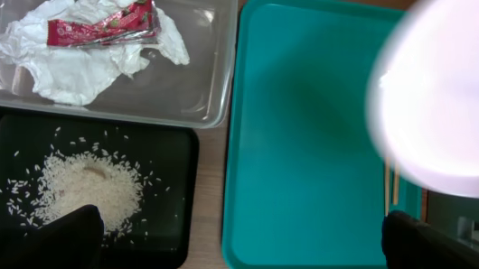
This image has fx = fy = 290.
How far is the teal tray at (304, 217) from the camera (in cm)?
45.5
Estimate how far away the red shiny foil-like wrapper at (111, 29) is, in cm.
34.1
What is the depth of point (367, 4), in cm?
45.4
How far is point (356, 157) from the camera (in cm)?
45.3
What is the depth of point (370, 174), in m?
0.456
